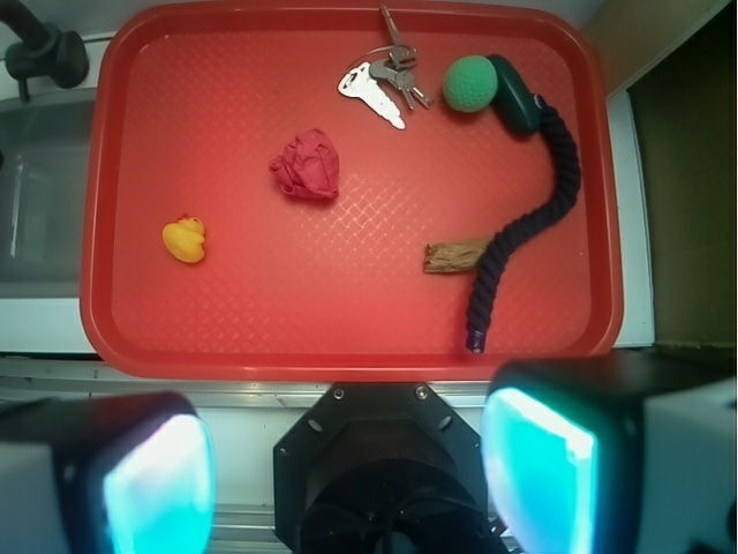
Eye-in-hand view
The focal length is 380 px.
Estimate the distance from the camera to the point at (618, 21).
10.5 inches
Estimate the distance from the camera to the point at (589, 85).
11.7 inches
Estimate the distance from the camera to the point at (536, 191).
11.8 inches
